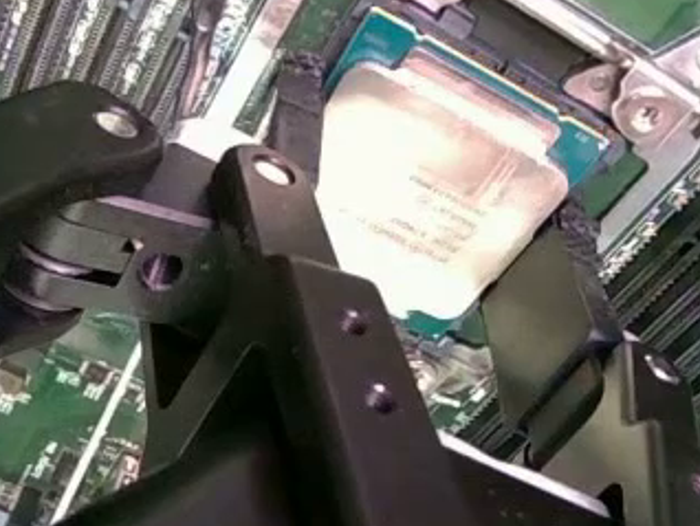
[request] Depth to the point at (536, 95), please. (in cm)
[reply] I'd say 14.0 cm.
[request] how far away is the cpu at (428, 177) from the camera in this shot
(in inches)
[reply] Somewhere near 5.7 in.
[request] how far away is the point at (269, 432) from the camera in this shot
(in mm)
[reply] Its depth is about 78 mm.
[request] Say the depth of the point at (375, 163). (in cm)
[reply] It's 14.3 cm away.
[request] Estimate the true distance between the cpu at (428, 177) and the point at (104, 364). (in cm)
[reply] It's about 9.0 cm.
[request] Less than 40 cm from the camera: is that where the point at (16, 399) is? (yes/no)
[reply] yes
